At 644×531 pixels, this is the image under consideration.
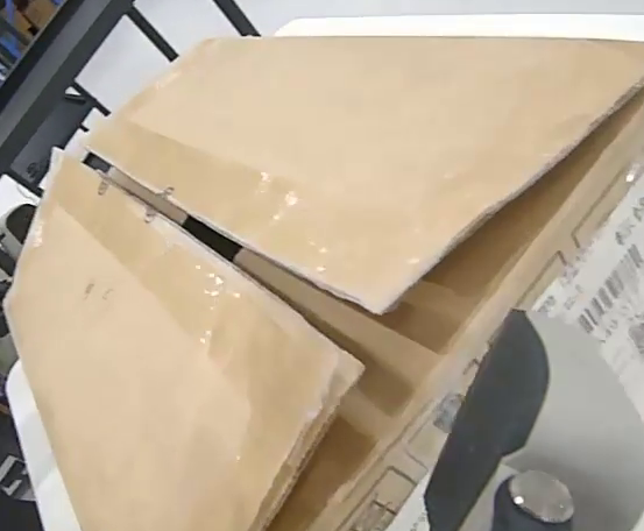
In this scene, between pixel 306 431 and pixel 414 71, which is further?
pixel 414 71

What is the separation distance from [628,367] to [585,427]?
16.9 cm

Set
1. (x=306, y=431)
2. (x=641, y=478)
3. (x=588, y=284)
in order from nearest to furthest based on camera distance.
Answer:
(x=641, y=478), (x=306, y=431), (x=588, y=284)

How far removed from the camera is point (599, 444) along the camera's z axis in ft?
0.270

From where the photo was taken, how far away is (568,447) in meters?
0.081

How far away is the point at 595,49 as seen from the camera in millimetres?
188

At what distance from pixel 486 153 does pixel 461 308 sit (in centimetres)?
4.8

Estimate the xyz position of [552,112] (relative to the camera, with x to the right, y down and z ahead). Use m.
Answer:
(0.067, -0.044, 0.178)

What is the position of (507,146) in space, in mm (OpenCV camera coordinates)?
(54, -34, 177)

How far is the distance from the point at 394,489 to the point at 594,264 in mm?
95

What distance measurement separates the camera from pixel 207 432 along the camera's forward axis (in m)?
0.172

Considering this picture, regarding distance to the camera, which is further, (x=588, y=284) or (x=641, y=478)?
(x=588, y=284)

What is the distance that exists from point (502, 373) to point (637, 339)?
0.156m

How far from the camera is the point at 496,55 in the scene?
0.685ft

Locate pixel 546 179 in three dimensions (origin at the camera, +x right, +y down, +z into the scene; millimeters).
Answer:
(66, -24, 179)

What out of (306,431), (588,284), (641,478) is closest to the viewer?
(641,478)

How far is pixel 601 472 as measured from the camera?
0.082 m

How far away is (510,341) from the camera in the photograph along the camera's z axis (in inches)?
3.88

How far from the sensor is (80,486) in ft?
0.665

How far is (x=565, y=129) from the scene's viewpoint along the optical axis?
171 millimetres

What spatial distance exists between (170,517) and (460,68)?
7.26 inches

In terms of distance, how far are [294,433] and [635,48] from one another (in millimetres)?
152
